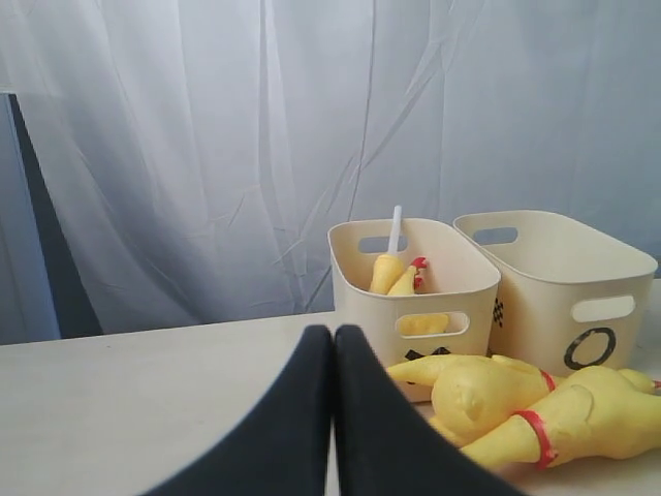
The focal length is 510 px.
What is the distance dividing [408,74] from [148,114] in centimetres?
42.1

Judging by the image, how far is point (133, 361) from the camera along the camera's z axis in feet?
2.20

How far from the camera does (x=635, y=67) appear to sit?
88.8 cm

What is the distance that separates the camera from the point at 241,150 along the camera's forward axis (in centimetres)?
83.2

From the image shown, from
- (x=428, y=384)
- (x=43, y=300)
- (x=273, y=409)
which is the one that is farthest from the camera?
(x=43, y=300)

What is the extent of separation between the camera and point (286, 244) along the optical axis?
902mm

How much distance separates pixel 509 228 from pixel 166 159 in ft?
1.86

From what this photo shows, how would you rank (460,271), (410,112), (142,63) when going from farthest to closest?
(410,112), (142,63), (460,271)

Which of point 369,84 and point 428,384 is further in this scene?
point 369,84

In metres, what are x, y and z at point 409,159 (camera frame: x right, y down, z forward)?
(0.137, -0.112, 0.875)

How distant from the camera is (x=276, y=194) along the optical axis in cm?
86.4

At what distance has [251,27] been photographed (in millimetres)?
766

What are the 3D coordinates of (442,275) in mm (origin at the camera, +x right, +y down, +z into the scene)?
(162, 73, 733)

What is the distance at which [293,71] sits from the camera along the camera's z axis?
2.603ft

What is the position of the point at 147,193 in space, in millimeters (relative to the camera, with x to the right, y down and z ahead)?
(-313, -53, 876)

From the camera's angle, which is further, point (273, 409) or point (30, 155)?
point (30, 155)

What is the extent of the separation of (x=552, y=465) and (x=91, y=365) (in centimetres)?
54.9

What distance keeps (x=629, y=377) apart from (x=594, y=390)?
0.440ft

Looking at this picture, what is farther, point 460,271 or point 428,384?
point 460,271

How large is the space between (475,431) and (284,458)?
1.561 ft

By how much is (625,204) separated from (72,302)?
3.601 feet

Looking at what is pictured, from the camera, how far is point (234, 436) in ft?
0.24

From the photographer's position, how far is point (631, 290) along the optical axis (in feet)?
1.87
